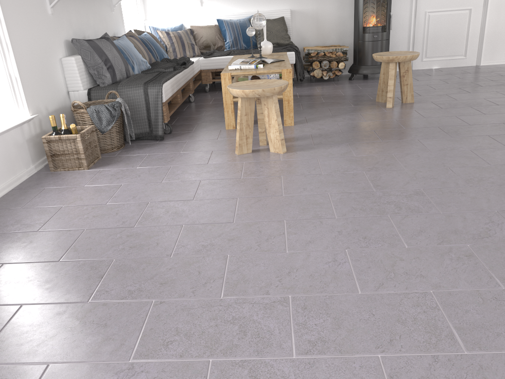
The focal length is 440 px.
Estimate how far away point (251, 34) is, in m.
4.57
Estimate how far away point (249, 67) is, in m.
3.86
